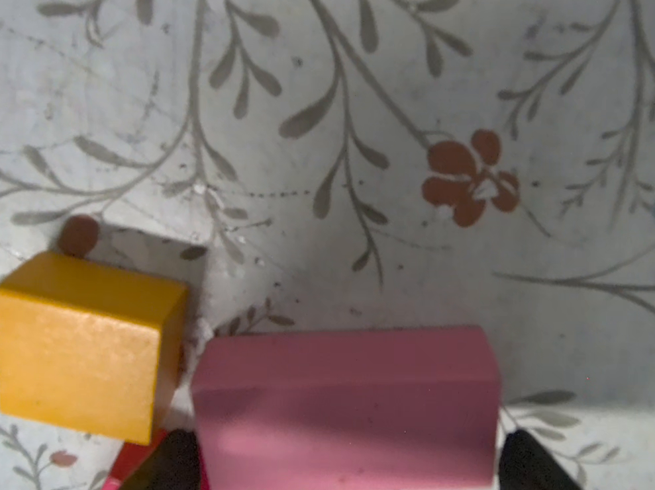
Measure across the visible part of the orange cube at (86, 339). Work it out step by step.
Physical size ≈ 3.2 cm
Edges: (66, 428), (103, 265)
Size in the image = √((103 - 66)² + (428 - 265)²) = 167 px
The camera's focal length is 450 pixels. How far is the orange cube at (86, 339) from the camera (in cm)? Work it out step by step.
Depth = focal length × physical size / size in the image = 450 × 3.2 / 167 = 8.6 cm
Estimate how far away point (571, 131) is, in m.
0.08
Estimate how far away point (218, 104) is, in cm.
8.2
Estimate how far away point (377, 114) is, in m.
0.08
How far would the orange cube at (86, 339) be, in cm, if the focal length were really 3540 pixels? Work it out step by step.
Depth = focal length × physical size / size in the image = 3540 × 3.2 / 167 = 67.8 cm
